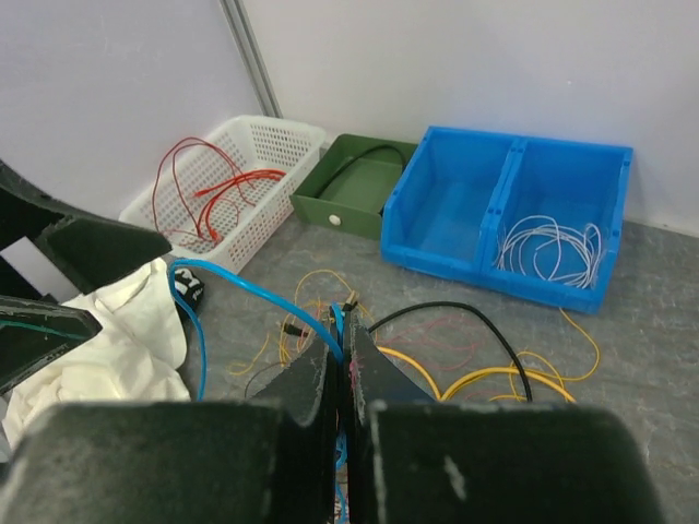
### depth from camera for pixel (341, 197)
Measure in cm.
about 82.1 centimetres

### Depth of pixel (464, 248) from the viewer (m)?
about 0.685 metres

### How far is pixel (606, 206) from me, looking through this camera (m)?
about 0.617 metres

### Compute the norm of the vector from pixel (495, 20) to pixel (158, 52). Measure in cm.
about 55.3 centimetres

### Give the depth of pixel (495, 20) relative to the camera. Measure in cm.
about 58.4 centimetres

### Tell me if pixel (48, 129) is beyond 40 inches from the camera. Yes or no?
no

